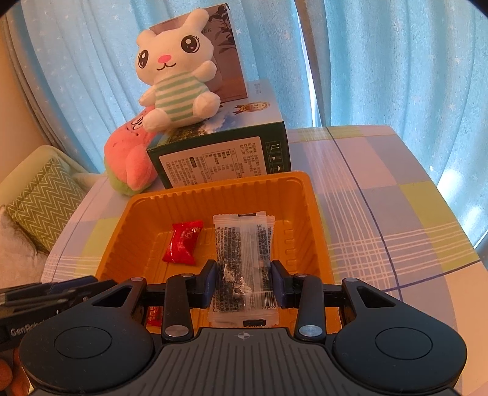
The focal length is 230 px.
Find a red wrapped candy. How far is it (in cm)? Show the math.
Pixel: (182, 242)
Edges: (178, 264), (186, 221)
Size in the image = √((186 - 178)² + (264 - 221)²) = 44 px
Real size ≈ 6.1 cm
Distance from the camera = focal length · real size / size in the image = 230 · 6.1 / 44 = 31.9 cm
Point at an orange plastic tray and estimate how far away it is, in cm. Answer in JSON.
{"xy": [308, 207], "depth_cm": 24.1}
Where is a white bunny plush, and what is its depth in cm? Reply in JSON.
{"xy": [174, 73], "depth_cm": 26.1}
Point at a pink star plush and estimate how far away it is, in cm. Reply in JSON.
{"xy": [131, 158], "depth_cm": 38.0}
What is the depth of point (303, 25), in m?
0.350
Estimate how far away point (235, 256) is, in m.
0.140
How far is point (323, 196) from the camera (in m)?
0.344
